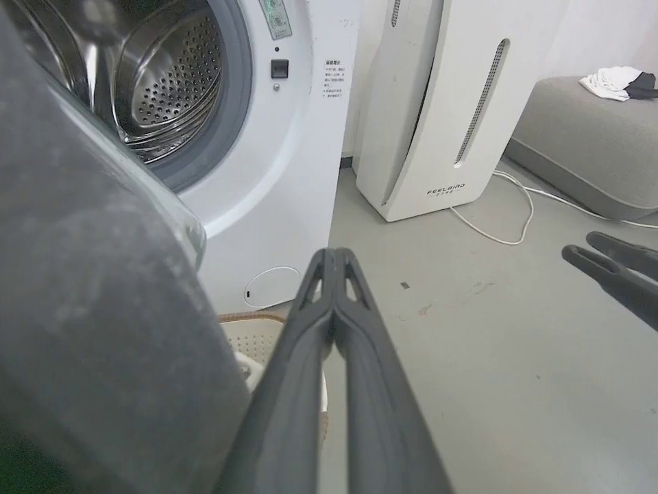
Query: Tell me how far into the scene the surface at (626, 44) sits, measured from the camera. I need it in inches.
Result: Around 50.8in
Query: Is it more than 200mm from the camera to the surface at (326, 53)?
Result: Yep
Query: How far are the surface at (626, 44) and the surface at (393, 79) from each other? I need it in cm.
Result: Around 127.5cm
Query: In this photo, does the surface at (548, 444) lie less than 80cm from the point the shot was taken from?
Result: Yep
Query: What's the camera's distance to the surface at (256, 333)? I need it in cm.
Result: Around 53.6cm
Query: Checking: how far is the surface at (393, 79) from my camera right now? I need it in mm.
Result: Around 824mm
